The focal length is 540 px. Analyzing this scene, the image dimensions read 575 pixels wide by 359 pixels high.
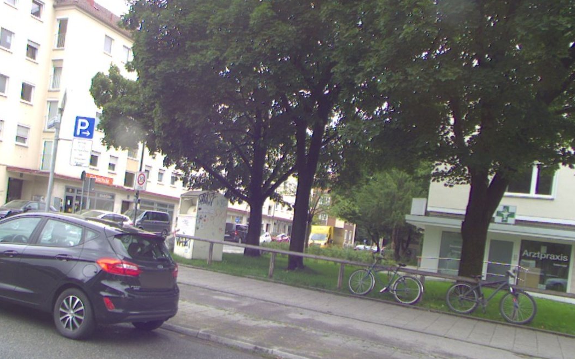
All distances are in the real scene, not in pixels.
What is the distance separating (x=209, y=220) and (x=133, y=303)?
10515 millimetres

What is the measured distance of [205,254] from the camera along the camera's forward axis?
16627 millimetres

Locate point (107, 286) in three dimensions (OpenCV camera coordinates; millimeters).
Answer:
(-2126, 1216, 6112)

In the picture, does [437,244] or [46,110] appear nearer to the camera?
[437,244]

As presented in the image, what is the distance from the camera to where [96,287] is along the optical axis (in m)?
6.05

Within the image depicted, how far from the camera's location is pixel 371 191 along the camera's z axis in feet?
141

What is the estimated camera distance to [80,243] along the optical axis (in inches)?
254

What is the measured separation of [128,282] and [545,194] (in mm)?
23794

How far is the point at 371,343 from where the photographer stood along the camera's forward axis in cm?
852

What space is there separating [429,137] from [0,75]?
98.8ft

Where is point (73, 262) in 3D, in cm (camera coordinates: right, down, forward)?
(-262, 98, 629)

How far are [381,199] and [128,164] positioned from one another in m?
19.6

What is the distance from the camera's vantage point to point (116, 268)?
6206 millimetres

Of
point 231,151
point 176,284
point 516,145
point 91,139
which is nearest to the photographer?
point 176,284

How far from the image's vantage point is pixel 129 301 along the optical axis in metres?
6.21

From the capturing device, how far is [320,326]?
922 cm

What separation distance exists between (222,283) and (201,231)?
13.9 feet

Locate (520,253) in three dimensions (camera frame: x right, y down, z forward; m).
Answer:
(10.33, 3.29, 25.87)

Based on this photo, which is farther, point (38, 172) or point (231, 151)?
point (38, 172)

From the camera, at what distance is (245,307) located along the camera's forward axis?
9911mm

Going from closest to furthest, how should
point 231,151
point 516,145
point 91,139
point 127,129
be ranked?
1. point 91,139
2. point 516,145
3. point 127,129
4. point 231,151

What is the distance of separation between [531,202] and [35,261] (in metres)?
24.0

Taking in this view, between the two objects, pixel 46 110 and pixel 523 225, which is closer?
pixel 523 225
